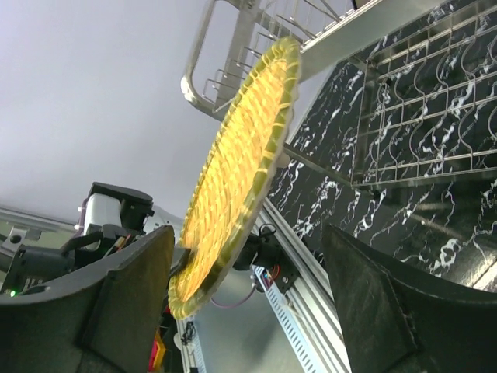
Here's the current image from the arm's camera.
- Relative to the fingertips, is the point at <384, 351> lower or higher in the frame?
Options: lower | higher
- lower
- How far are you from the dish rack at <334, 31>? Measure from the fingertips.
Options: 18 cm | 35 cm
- 18 cm
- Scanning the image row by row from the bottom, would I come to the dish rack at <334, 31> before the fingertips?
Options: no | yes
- no
